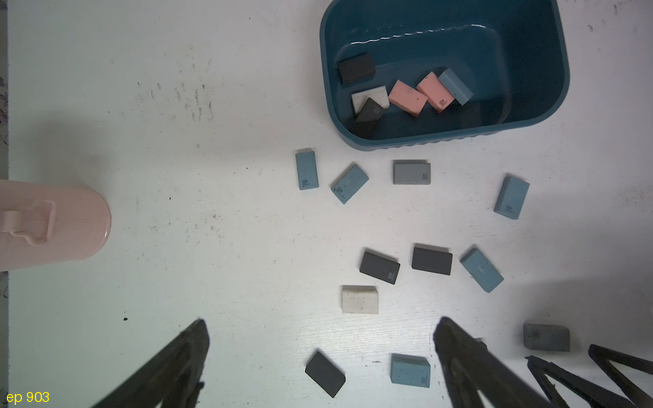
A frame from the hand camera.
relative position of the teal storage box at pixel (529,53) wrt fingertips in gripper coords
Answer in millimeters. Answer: right by 237; up by 111; forward by 242
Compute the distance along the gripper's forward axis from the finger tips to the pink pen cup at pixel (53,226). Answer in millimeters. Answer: 143
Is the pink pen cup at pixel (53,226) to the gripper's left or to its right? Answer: left
